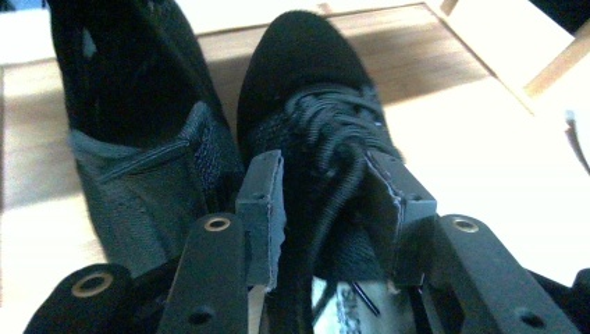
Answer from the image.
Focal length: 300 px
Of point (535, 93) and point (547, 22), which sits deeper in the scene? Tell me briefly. My answer is point (547, 22).
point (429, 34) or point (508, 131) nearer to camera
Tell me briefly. Point (508, 131).
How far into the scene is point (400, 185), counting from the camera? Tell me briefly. Roughly 0.082 metres.
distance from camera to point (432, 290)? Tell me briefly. Around 0.073 metres.
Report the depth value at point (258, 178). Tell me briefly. About 0.086 metres from the camera.
